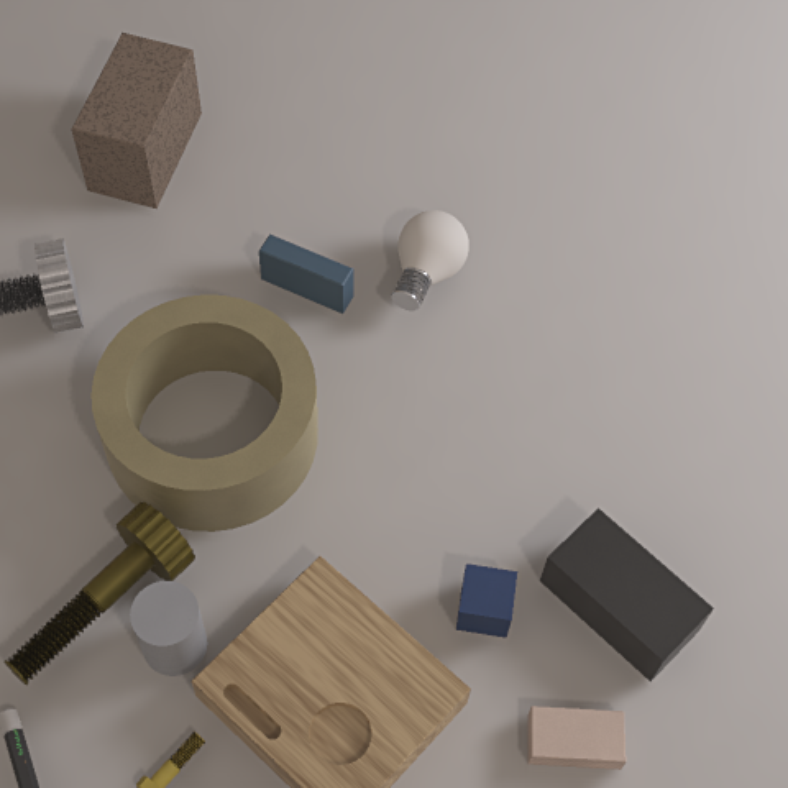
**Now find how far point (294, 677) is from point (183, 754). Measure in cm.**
6.1

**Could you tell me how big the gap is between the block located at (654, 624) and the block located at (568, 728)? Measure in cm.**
2.4

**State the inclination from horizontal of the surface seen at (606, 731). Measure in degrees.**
0

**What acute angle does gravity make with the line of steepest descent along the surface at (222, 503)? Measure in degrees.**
0

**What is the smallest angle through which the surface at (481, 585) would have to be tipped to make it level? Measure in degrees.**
0

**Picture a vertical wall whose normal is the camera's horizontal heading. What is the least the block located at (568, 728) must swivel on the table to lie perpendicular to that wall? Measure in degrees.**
89

